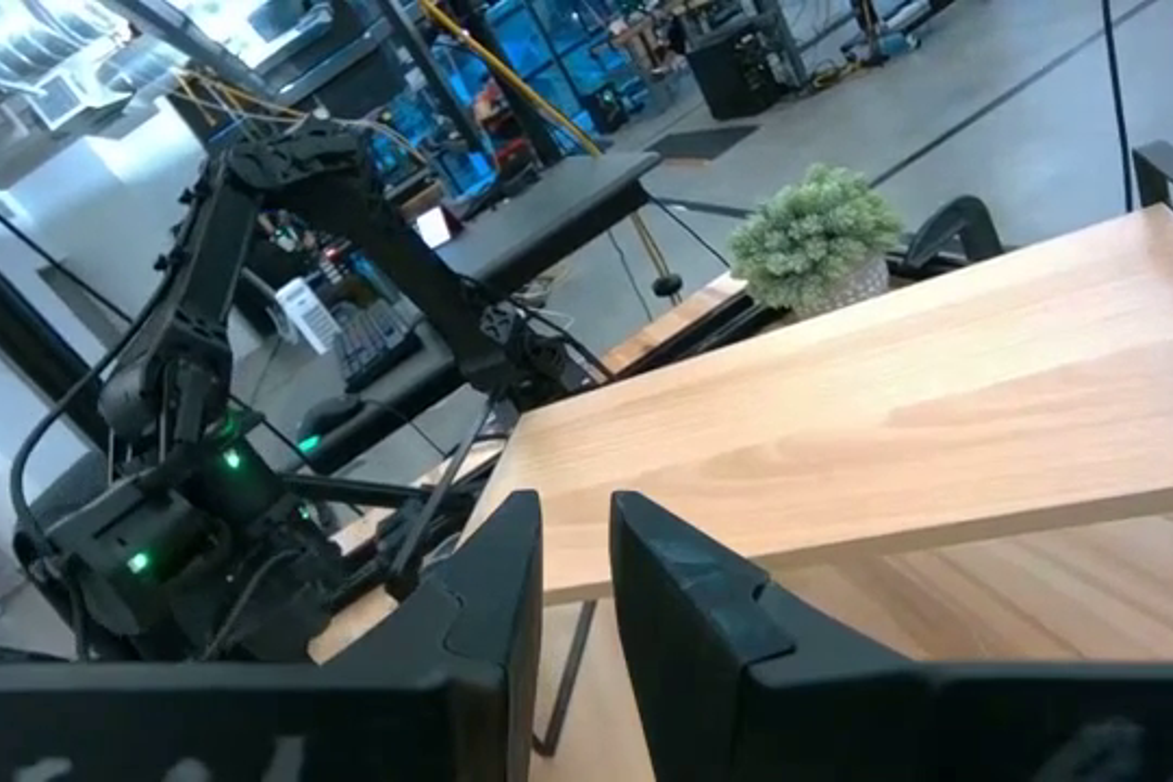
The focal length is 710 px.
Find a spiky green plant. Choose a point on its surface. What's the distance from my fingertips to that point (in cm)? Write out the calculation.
Where the fingertips would meet: pixel (584, 515), depth: about 10.9 cm
Spiky green plant: pixel (828, 226), depth: about 62.8 cm
Forward = object depth - fingertip depth = 62.8 - 10.9 = 51.9 cm
Right of the fingertips: about 27.0 cm
Down from the fingertips: about -17.0 cm
Straight-line distance = sqrt(forward^2 + right^2 + down^2) = sqrt(51.9^2 + 27.0^2 + (-17.0)^2) = 60.9 cm
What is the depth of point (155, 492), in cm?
41.3
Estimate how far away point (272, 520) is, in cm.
45.3
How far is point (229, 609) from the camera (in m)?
0.425
